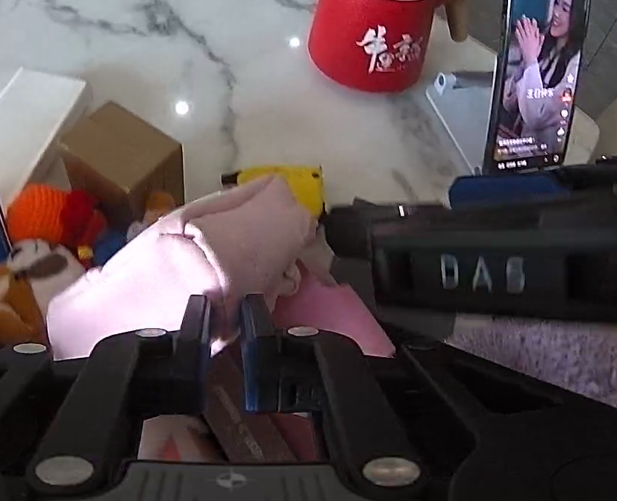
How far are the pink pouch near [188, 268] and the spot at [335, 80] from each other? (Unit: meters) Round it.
0.31 m

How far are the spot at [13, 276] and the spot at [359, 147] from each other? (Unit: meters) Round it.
0.25 m

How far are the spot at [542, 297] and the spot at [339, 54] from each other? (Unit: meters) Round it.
0.33 m

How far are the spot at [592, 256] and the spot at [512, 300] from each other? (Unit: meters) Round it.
0.02 m

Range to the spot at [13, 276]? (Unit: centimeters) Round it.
24 cm

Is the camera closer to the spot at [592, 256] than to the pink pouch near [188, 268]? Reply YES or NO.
YES

